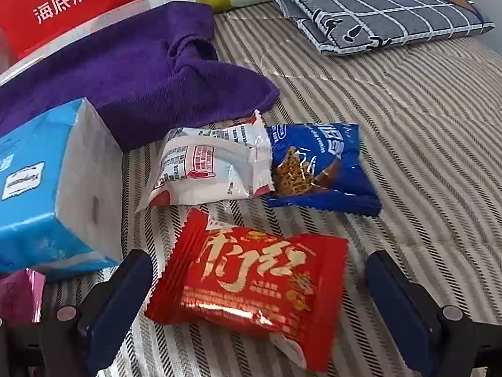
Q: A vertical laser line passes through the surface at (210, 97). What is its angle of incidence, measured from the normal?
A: 70 deg
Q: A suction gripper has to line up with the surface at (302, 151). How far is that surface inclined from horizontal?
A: 6 deg
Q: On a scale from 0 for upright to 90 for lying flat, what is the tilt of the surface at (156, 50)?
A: 88 deg
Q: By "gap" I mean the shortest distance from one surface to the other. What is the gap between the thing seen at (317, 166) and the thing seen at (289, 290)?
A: 1.6 cm
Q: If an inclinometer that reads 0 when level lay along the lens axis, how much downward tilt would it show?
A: 52 deg
